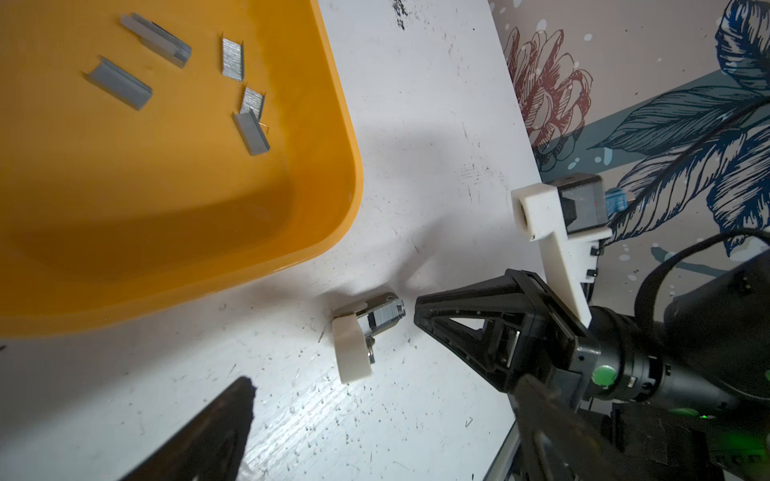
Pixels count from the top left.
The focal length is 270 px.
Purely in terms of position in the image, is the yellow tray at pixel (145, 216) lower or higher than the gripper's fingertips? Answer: higher
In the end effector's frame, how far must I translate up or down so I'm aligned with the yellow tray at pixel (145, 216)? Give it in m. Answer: 0.032 up
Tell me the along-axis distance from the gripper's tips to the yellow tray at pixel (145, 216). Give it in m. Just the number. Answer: 0.072
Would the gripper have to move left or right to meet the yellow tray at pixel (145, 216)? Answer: left
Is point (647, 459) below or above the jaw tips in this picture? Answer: below
